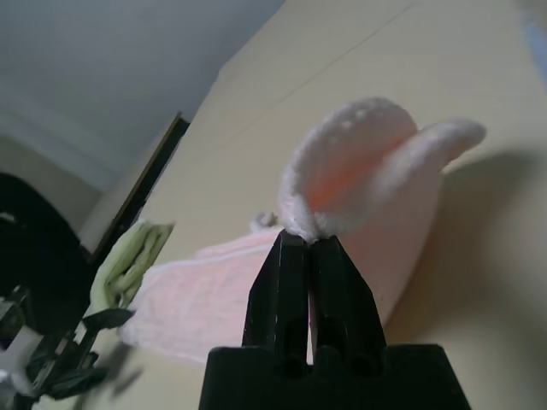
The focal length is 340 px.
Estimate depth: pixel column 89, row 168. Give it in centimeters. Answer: 233.6
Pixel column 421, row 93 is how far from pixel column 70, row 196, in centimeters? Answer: 258.6
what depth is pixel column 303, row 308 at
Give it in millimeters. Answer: 83
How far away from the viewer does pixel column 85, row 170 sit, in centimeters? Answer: 232.9
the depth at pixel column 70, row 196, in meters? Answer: 2.370
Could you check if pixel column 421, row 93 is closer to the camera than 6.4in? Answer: No
